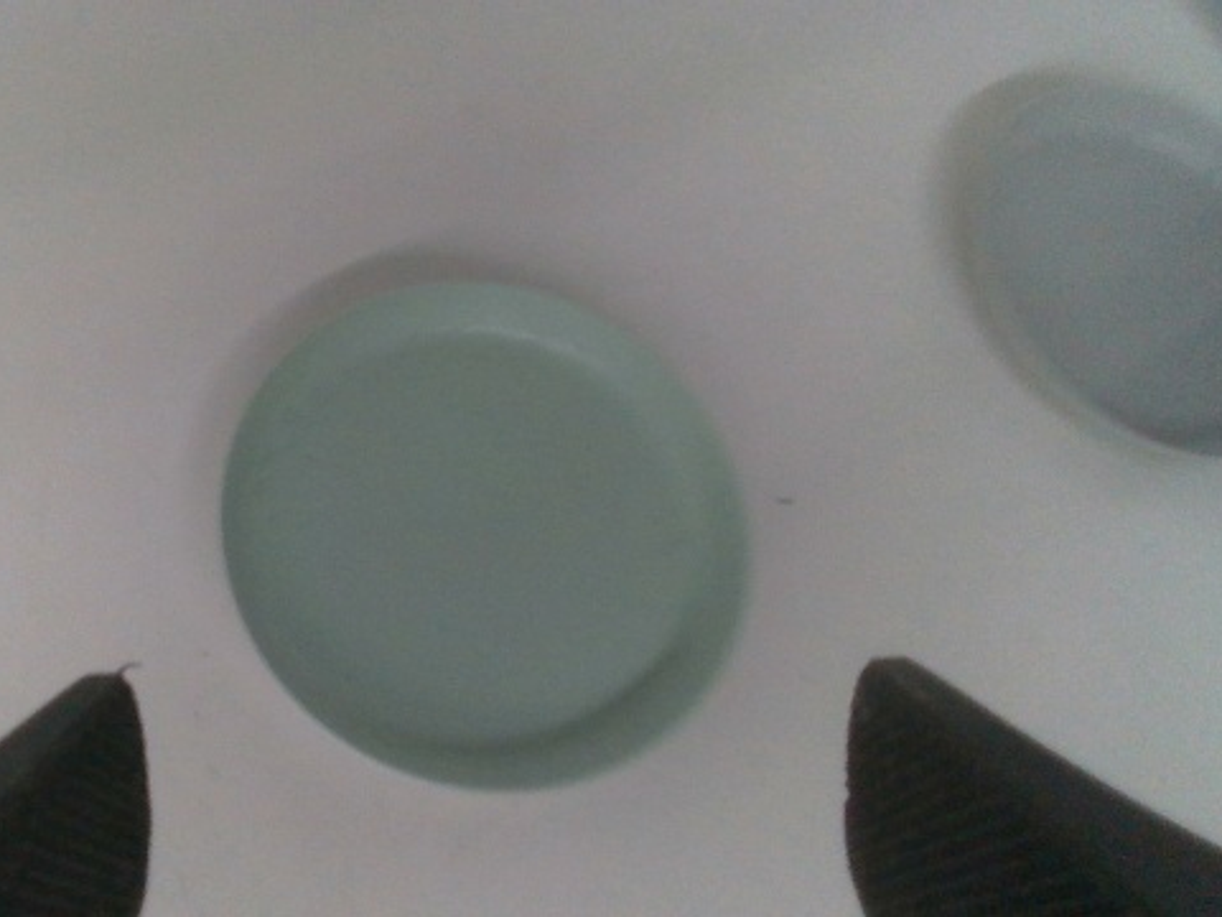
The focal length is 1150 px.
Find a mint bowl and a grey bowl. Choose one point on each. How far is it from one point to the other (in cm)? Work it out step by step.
Mint bowl: at (484, 531), depth: about 41.1 cm
Grey bowl: at (1136, 243), depth: about 52.7 cm
Gap across the image: about 32.3 cm
Depth gap = 52.7 - 41.1 = 11.6 cm
Total distance = sqrt(gap across the image^2 + depth gap^2) = sqrt(32.3^2 + 11.6^2) = 34.3 cm
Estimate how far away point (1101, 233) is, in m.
0.53
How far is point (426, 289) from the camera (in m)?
0.44
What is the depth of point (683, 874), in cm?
38.5
